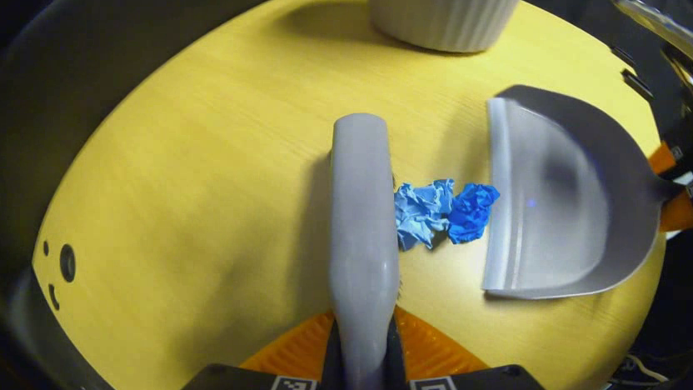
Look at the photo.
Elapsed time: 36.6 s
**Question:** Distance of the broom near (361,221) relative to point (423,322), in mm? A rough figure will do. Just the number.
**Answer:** 70

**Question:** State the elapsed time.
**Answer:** The elapsed time is 36.6 s.

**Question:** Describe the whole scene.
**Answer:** A rounded yellow tabletop holds two crumpled pieces of blue paper between a grey-handled brush and a grey dustpan. The bottom of a light ribbed container shows at the top, and orange gripper parts are visible at the edges.

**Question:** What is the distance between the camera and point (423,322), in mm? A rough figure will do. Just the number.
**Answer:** 122

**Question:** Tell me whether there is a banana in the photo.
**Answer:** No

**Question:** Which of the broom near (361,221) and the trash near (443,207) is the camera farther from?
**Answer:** trash

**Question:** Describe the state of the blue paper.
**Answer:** Crumpled up

